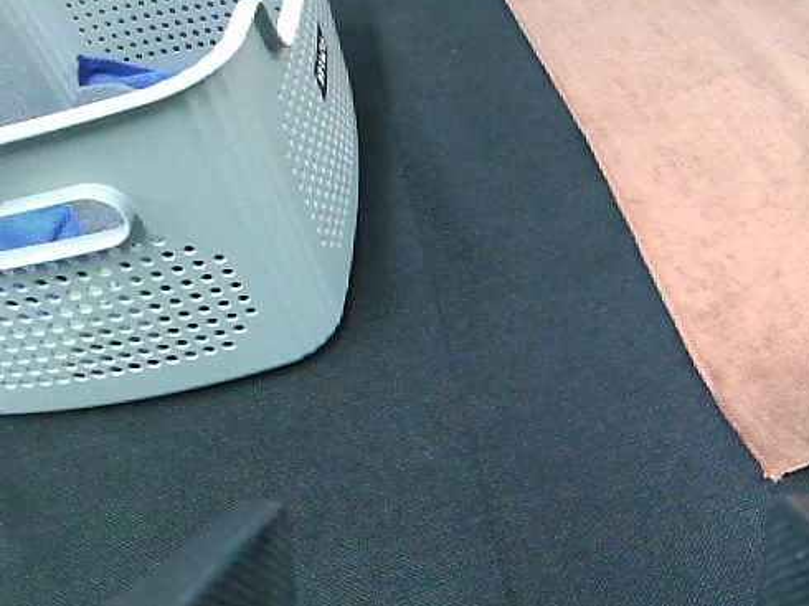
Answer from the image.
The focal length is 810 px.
In gripper coordinates, the offset from the fingertips to the basket at (222,165) is 5 inches to the left, 1 inch up and 9 inches forward.
